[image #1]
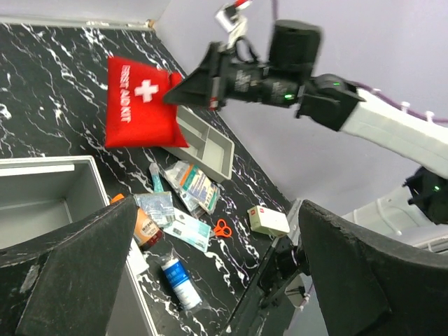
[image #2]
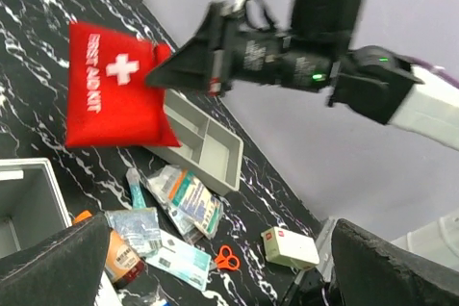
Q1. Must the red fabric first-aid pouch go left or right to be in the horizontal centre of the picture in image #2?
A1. right

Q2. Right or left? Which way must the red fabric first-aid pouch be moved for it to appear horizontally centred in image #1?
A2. right

